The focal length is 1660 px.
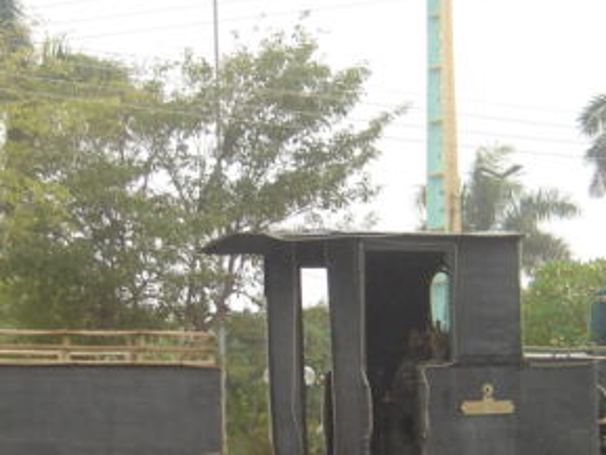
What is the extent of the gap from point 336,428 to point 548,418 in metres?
1.96

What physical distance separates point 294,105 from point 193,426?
12495mm

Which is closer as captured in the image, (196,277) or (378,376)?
(378,376)

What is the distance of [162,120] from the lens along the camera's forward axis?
25.7 metres

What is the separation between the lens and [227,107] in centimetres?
2589

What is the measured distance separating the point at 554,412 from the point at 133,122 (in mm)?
12681

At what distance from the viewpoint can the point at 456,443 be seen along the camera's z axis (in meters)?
14.4

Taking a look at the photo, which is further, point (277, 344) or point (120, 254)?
point (120, 254)

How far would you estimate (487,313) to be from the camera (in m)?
14.7

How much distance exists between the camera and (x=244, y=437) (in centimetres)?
3092

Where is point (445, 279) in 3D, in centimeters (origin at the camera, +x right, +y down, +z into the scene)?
(130, 48, 1516)

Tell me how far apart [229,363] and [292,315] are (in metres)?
16.4

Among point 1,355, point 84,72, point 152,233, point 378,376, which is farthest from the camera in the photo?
point 84,72

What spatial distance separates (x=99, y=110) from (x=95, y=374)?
44.1ft

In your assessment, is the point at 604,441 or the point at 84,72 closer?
the point at 604,441

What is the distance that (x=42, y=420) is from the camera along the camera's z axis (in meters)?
13.3

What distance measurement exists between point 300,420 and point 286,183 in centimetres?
997

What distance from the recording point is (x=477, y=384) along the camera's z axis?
47.9 ft

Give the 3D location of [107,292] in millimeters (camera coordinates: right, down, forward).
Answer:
(-2816, 939, 23966)

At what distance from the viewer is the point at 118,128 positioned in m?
26.1

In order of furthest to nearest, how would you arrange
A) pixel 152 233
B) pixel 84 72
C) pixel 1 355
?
pixel 84 72, pixel 152 233, pixel 1 355

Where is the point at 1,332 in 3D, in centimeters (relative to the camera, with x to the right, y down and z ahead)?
(-249, 86, 1368)

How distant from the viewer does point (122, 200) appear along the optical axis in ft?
78.4
